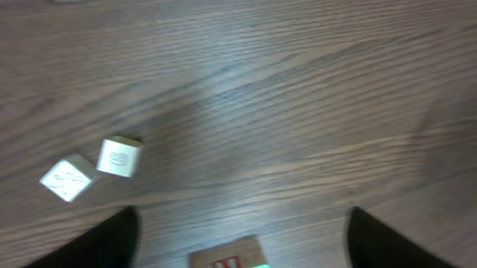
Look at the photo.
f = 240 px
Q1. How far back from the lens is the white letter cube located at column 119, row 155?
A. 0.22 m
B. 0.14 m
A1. A. 0.22 m

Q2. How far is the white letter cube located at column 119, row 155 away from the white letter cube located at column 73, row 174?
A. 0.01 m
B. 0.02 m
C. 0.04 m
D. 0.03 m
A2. C. 0.04 m

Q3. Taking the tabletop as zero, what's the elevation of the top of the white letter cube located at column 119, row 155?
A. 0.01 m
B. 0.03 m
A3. B. 0.03 m

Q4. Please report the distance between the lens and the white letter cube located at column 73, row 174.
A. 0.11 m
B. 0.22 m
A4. B. 0.22 m

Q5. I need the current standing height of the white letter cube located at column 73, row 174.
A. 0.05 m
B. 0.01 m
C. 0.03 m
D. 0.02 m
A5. C. 0.03 m

